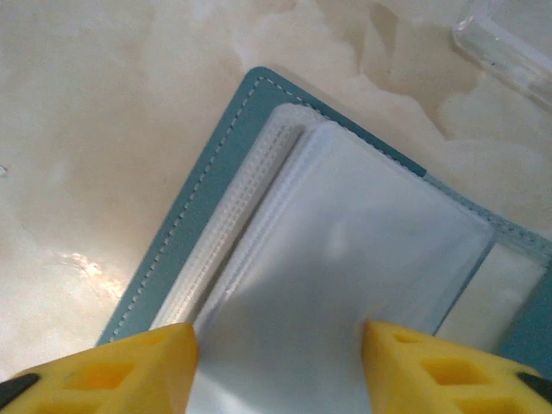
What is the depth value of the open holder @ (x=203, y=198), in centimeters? 10.1 cm
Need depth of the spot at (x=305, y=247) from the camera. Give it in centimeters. 8.7 cm
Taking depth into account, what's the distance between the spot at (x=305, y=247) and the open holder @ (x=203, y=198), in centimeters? 3.5 cm
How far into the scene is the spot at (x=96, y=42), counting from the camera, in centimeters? 9.6 cm
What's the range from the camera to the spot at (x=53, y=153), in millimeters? 98 mm
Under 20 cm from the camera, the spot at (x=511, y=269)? yes
